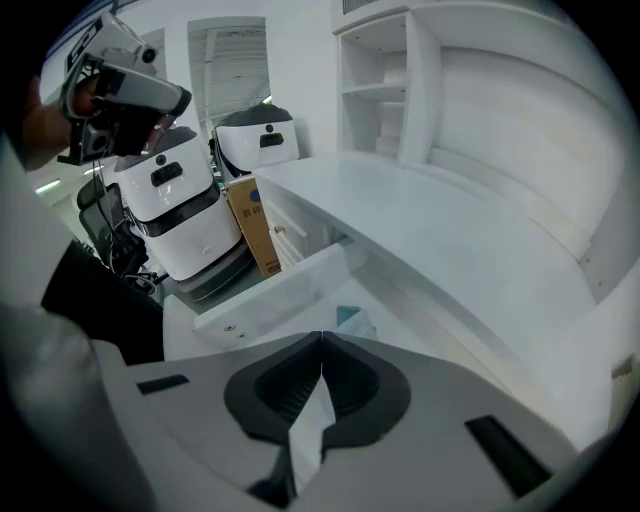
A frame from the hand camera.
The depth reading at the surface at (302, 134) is 1032 mm.
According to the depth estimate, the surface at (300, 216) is 280 mm from the camera.
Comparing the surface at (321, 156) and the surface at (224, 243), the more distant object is the surface at (224, 243).
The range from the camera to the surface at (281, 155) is 917 mm.
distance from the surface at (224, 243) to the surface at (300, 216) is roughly 891 mm
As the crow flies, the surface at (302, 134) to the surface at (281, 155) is 341 mm.
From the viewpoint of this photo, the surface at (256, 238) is 864 mm away.
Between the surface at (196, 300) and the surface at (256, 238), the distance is 657 mm.
